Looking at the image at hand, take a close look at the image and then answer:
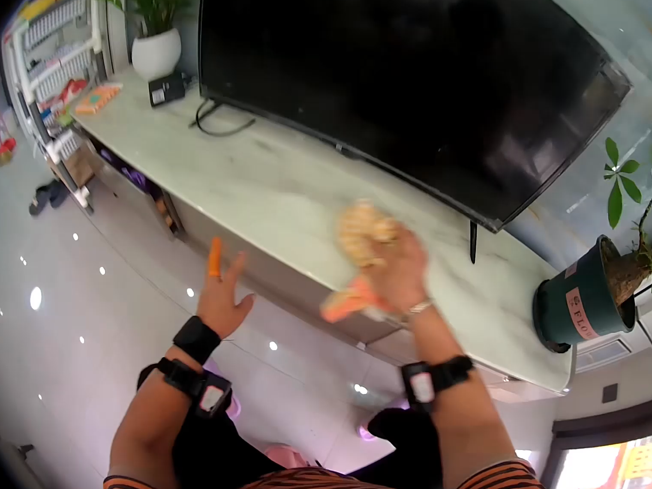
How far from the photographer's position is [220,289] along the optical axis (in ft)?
1.20

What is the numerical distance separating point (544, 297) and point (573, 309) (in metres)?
0.10

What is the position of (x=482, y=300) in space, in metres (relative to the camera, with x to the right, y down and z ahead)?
(0.298, 0.108, 0.432)

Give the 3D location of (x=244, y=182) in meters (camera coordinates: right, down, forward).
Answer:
(-0.150, -0.112, 0.454)

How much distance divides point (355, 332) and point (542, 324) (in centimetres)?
45.6

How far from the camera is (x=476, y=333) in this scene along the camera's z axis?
400 mm

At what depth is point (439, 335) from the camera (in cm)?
30.7

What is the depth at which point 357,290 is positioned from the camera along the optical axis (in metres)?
0.38

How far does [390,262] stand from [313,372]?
569 millimetres

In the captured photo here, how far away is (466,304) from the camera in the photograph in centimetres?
42.7

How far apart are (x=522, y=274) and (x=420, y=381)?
0.41 meters

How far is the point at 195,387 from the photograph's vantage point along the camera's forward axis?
0.925 feet

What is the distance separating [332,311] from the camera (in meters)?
0.38

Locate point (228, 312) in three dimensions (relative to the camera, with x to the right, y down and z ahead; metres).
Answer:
(-0.140, 0.096, 0.351)

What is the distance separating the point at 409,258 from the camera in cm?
37.1

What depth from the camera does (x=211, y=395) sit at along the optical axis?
11.13 inches
